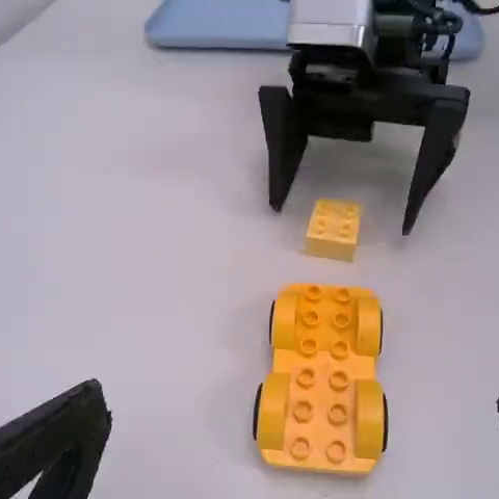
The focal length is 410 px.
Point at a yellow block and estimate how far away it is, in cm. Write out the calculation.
Position in the image: (333, 230)
Endpoints: (328, 258), (338, 200)
Apparent span = √((338 - 328)² + (258 - 200)²) = 59 px
Physical span ≈ 4.1 cm
Distance = focal length × physical span / apparent span = 410 × 4.1 / 59 = 28.5 cm
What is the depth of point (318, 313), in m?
0.216
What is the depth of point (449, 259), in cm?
26.9
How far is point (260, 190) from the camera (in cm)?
31.0
